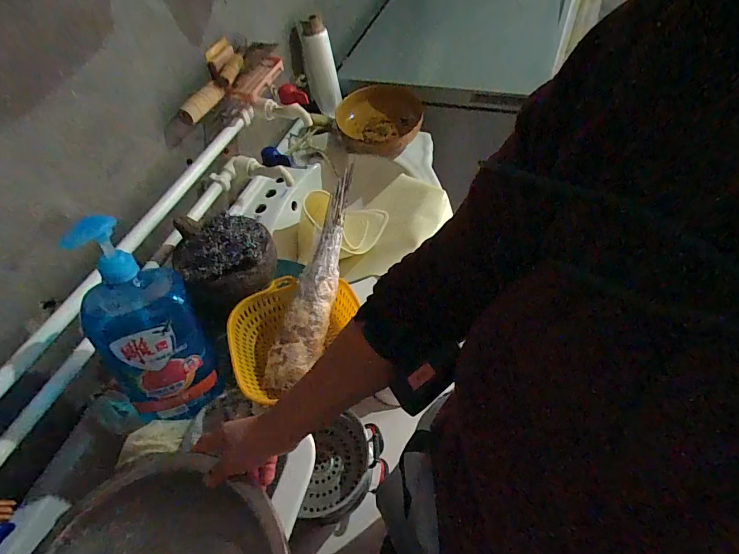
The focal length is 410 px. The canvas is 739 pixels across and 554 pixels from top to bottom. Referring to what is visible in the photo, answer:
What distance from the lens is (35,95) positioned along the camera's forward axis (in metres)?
0.505

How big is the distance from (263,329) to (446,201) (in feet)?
1.448

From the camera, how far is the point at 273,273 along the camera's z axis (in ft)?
2.074

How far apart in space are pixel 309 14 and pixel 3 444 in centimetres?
106.3

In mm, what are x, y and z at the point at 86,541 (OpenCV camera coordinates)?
(-326, 306, 472)

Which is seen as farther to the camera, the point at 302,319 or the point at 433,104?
the point at 433,104

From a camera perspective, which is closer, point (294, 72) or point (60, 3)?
point (60, 3)

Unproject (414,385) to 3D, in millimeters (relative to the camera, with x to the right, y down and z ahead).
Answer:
(38, 90, 341)

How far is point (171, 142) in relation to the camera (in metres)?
0.671

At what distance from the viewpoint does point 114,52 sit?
588 millimetres

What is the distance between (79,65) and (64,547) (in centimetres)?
58.9

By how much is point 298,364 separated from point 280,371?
26 mm

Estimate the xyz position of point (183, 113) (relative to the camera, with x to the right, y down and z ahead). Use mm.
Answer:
(-298, -262, 655)

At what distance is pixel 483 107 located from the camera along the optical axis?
3.266ft

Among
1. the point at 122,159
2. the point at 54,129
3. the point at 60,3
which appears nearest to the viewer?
the point at 60,3

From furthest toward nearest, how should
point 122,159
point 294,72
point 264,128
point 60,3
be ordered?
point 294,72
point 264,128
point 122,159
point 60,3

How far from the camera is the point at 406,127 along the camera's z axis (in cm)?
99.3

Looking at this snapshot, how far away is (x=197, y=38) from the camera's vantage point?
744mm

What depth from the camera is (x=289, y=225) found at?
91.3 cm

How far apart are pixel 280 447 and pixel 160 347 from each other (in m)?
0.179

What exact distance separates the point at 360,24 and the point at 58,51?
1.077 m

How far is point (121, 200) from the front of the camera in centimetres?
63.6

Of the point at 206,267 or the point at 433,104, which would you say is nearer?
the point at 206,267
